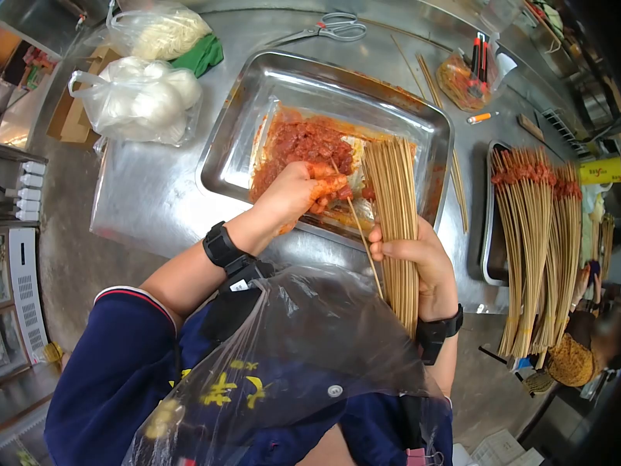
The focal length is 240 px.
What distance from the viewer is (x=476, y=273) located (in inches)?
15.93

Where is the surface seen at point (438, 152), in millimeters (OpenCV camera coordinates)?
(235, -142, 371)

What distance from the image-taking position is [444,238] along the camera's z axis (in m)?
0.414

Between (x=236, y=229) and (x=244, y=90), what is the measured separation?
0.262m

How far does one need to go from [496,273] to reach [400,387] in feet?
1.098

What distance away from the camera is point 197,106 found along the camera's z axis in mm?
344

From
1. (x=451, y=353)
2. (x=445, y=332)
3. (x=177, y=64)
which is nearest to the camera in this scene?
(x=445, y=332)

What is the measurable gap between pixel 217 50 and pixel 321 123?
28.3cm

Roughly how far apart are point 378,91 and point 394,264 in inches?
11.91

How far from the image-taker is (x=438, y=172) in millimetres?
367

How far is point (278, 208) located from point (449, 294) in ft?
0.763

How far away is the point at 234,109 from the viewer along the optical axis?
1.136 ft

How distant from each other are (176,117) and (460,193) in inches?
20.64

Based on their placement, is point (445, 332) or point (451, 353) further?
point (451, 353)

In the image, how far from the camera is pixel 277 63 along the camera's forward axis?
35.2 centimetres

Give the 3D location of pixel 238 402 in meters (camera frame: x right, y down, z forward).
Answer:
(-0.044, 0.114, 0.125)

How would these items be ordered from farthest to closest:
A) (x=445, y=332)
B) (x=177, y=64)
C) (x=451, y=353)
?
(x=177, y=64) > (x=451, y=353) > (x=445, y=332)

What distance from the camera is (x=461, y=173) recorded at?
397mm

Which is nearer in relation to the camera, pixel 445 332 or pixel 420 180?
pixel 445 332

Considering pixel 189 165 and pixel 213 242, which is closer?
pixel 213 242

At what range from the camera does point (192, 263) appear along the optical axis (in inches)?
9.88

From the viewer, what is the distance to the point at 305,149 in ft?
1.140

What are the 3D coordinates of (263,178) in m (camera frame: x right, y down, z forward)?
(-0.072, -0.085, 0.360)
